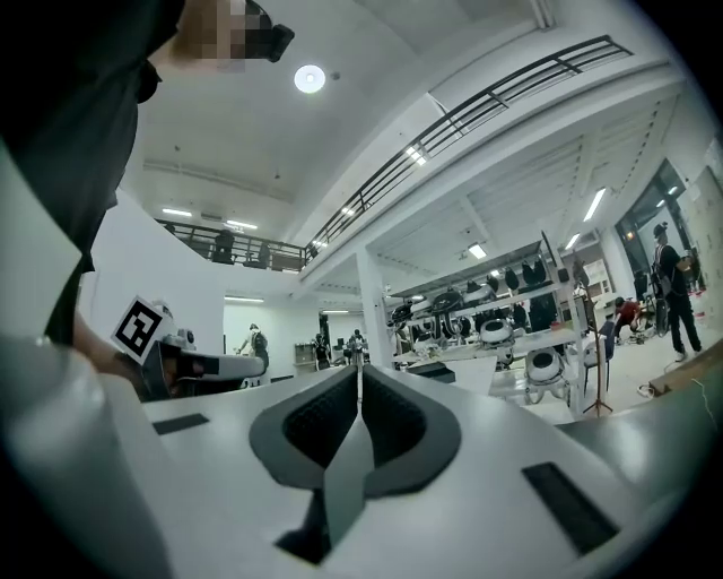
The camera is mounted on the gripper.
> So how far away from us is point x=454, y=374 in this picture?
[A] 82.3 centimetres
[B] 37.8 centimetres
[A]
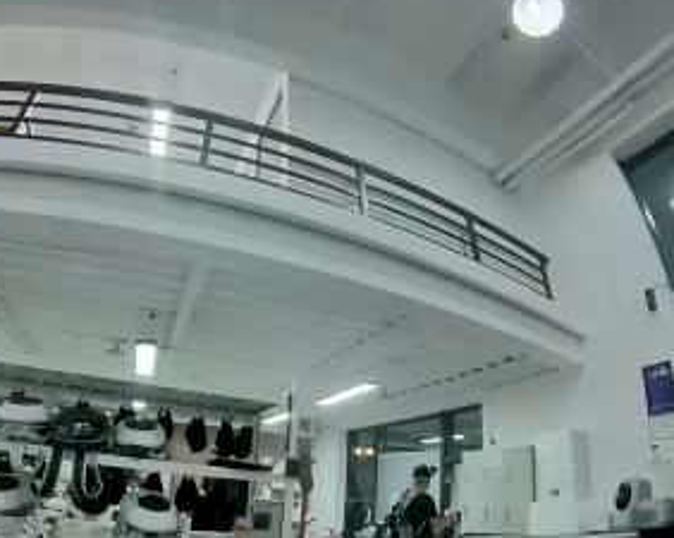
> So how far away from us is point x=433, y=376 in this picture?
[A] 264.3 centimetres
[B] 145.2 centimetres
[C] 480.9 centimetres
[C]
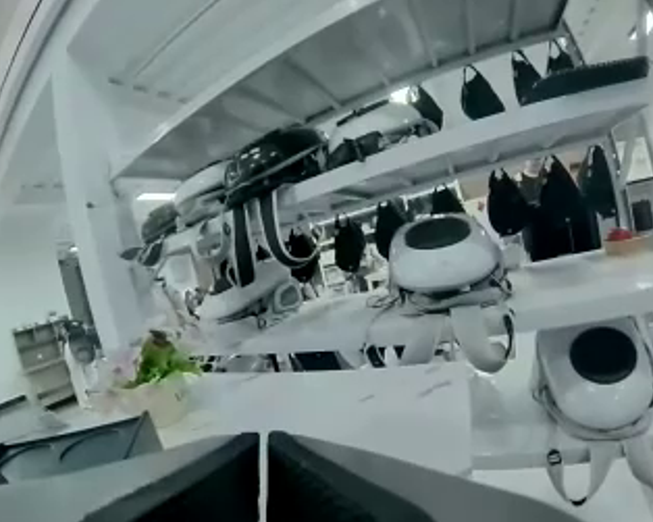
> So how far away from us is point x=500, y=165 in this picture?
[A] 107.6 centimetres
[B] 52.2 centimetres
[A]
